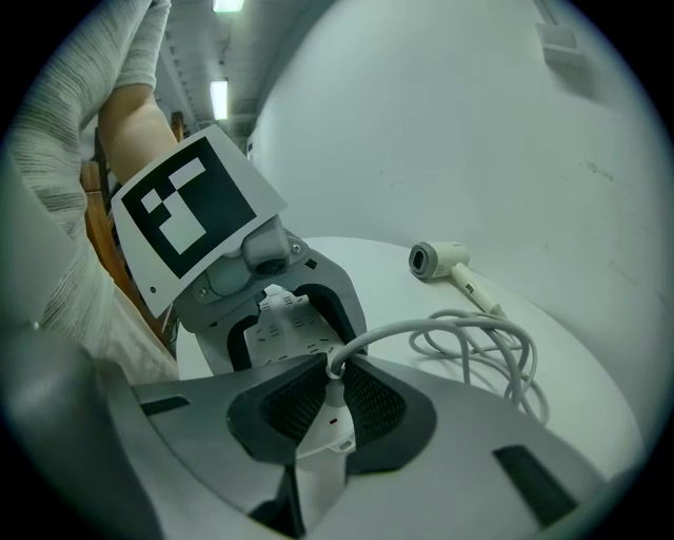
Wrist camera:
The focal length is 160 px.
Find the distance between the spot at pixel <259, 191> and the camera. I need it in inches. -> 3.5 in.
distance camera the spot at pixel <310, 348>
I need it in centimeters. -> 14.2 cm.
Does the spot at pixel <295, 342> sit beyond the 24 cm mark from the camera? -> Nope.
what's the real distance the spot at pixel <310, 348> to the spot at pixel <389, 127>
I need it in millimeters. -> 609 mm.
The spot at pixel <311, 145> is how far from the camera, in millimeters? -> 760 mm.
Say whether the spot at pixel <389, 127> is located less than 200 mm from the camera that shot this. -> Nope.
